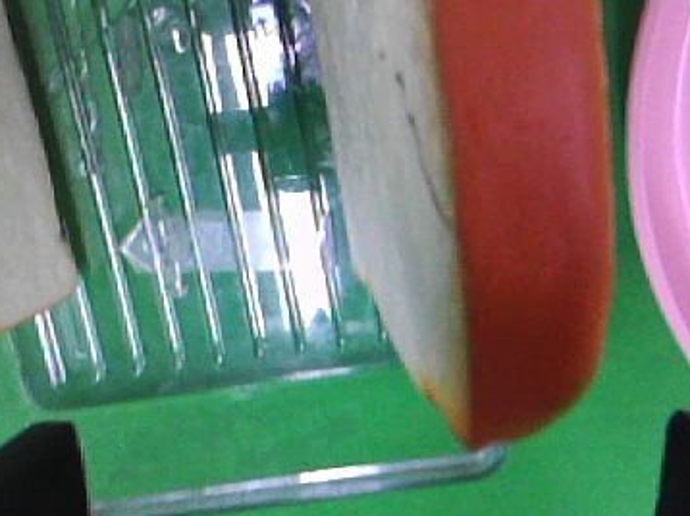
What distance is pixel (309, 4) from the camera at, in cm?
22.2 cm
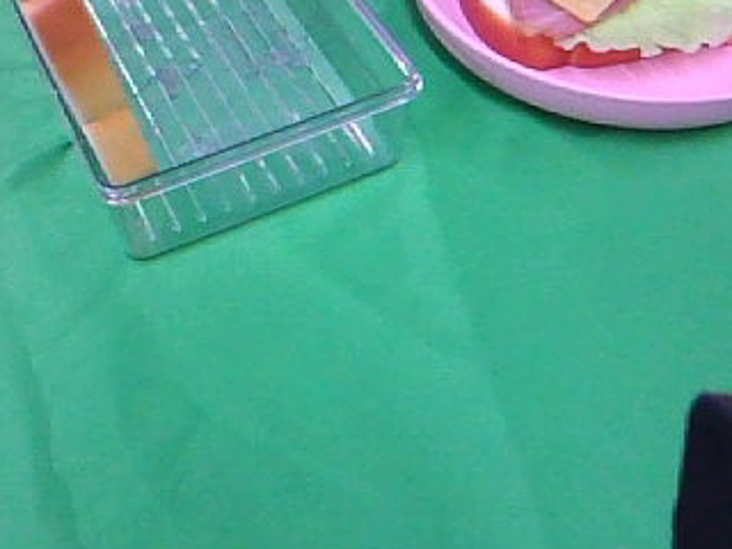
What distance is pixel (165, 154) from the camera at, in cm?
47.4 cm
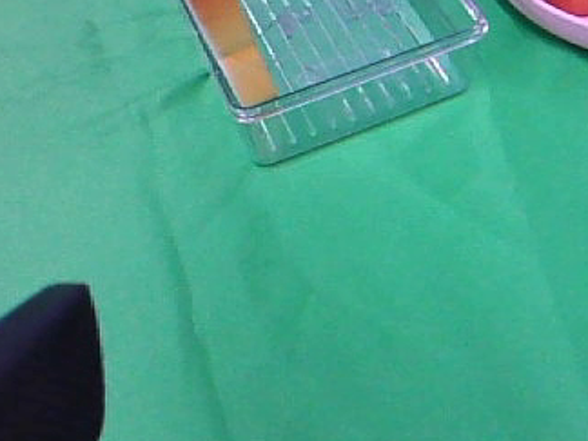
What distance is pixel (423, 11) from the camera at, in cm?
48.6 cm
